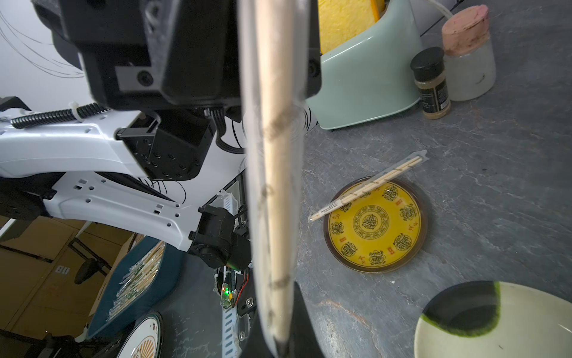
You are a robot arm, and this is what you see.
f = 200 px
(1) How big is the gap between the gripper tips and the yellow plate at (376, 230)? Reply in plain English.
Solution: It's 0.258 m.
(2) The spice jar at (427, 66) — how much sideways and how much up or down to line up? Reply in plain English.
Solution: Shift it 0.210 m to the right and 0.094 m up.
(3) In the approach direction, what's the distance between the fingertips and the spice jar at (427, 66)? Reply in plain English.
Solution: 0.262 m from the fingertips.
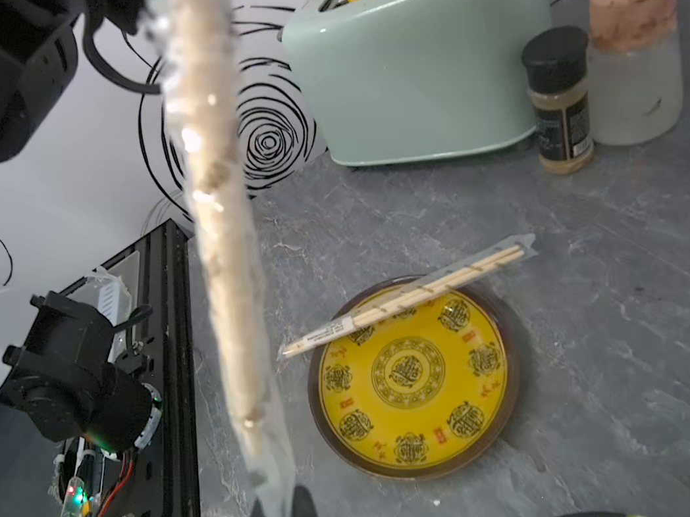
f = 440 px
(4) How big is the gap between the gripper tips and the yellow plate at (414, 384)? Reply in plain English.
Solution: It's 0.248 m.
